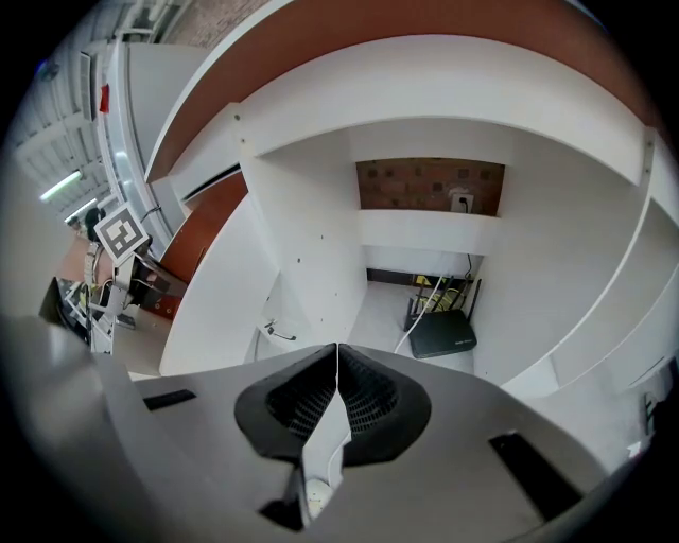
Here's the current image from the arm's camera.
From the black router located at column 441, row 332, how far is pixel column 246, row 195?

28.4 inches

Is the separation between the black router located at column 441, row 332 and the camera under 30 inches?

yes

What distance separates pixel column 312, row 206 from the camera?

12.6 inches

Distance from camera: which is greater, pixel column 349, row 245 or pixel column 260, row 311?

pixel column 349, row 245

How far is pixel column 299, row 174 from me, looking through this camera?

10.5 inches

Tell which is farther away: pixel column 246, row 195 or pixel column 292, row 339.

pixel column 292, row 339

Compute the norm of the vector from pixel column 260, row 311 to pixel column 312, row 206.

8.9 inches

